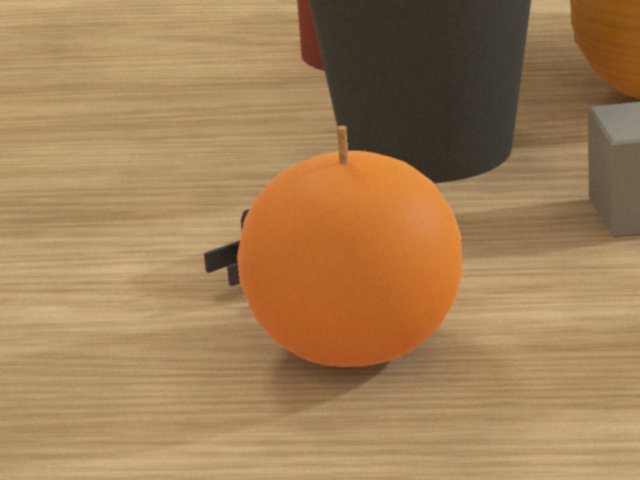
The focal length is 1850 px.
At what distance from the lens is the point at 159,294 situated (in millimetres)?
560

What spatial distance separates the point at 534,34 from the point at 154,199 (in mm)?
208

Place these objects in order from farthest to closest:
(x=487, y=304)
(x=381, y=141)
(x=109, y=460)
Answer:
(x=381, y=141) → (x=487, y=304) → (x=109, y=460)

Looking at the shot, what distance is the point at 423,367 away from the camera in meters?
0.51

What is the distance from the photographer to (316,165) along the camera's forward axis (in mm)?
497

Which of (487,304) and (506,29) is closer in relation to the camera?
(487,304)

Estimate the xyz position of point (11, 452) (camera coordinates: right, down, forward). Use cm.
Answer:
(-8.0, 5.5, 48.0)

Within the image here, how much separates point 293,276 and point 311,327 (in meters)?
0.01

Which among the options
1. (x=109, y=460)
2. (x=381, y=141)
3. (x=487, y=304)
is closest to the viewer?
(x=109, y=460)

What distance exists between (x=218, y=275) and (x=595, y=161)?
0.412 feet

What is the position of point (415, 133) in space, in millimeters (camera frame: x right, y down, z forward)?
(32, -35, 614)

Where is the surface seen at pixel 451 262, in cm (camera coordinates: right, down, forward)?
(3.5, 0.6, 49.2)

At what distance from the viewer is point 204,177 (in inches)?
25.31

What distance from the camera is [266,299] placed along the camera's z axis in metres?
0.49

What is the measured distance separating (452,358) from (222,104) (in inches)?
8.96

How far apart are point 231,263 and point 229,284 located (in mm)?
15

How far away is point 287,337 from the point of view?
49.2 centimetres

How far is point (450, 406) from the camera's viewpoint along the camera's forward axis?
48.7 cm

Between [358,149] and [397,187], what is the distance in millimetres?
143

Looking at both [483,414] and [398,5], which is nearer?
[483,414]

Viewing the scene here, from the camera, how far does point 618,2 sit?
0.64 m

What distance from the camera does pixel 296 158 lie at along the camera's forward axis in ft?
2.14

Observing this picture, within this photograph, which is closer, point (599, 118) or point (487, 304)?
point (487, 304)
